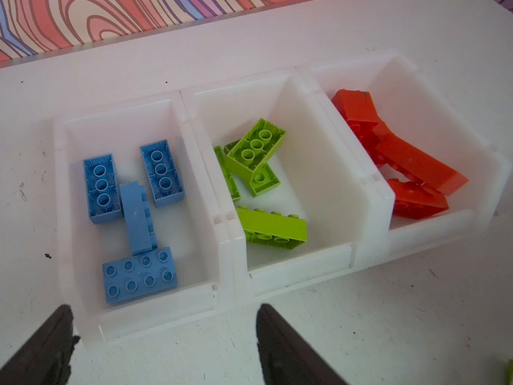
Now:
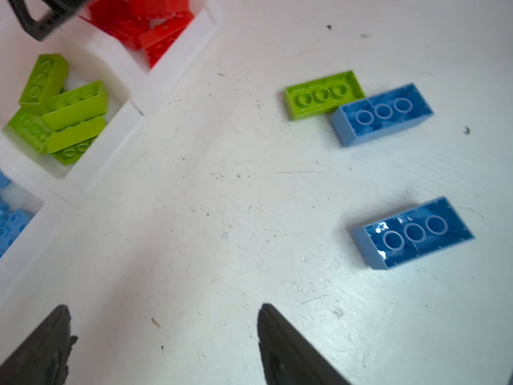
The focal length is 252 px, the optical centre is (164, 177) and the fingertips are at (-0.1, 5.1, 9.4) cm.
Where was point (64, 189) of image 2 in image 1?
[244, 285]
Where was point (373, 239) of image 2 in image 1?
out of view
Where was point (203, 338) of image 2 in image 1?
out of view
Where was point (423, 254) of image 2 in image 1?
out of view
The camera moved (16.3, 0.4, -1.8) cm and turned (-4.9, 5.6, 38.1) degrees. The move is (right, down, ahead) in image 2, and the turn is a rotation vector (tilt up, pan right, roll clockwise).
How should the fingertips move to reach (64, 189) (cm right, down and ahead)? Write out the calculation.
Match in image 1: (244, 285)
Lens distortion: small
Without the rotation = (244, 285) rotated by (4.9, -5.6, -38.1) degrees = (257, 199)
Disparity in x = 257 - 64 = 193 px
Pixels from centre = 257 - 164 = 93 px
Depth = (focal length × move right - pixels from centre × move ahead) / disparity = (252 × 16.3 - 93 × (-1.8)) / 193 = (4107.6 - (-167.4)) / 193 = 4275 / 193 = 22.2 cm
Right of the camera = (x - centre x) × depth / focal length = (64 - 164) × 22.2 / 252 = -8.8 cm
Down from the camera = (y - centre y) × depth / focal length = (189 - 177) × 22.2 / 252 = 1.1 cm
Offset = (right, down, depth) - fingertips = (-8.8, 1.1, 22.2) - (-0.1, 5.1, 9.4) = (-8.7, -4.0, 12.8) cm
Between the fingers? no
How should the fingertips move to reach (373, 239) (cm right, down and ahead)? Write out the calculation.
Match in image 1: out of view, so can't triangulate
Estimated depth ≈ 19.6 cm
Right of the camera ≈ 16.3 cm
Down from the camera ≈ 4.5 cm
Offset = (right, down, depth) - fingertips = (16.3, 4.5, 19.6) - (-0.1, 5.1, 9.4) = (16.4, -0.6, 10.2) cm
Between the fingers? no
